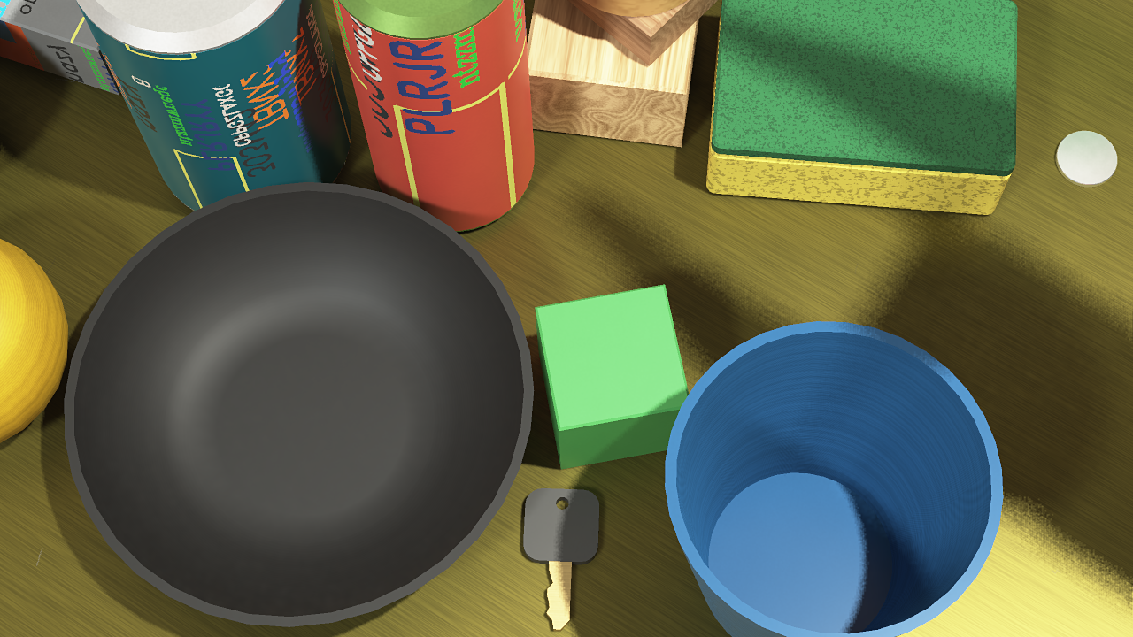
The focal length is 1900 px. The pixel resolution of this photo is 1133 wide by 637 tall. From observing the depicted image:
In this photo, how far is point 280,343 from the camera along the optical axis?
609 mm

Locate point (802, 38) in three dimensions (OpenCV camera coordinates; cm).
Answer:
(7.6, -9.0, 61.1)

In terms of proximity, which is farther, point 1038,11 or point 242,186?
point 1038,11

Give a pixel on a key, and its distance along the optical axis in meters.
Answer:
(561,541), 0.585 meters

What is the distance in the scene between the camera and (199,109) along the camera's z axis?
54.9 centimetres

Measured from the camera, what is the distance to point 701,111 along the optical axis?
2.108ft

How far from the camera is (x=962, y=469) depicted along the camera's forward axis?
519 millimetres

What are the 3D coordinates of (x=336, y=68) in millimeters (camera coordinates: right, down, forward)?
(-73, -79, 602)

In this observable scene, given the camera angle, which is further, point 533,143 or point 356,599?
point 533,143

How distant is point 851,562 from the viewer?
58.0 centimetres

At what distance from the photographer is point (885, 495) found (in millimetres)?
574

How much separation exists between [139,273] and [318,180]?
66 millimetres

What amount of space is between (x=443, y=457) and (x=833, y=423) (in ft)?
0.398

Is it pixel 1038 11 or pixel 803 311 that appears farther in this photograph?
pixel 1038 11

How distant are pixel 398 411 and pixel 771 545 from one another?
0.124 meters

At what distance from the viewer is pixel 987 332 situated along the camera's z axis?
0.612 metres

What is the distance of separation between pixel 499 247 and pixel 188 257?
101 mm

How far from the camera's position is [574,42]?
607 mm

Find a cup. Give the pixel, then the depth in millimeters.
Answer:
[832,484], 590 millimeters
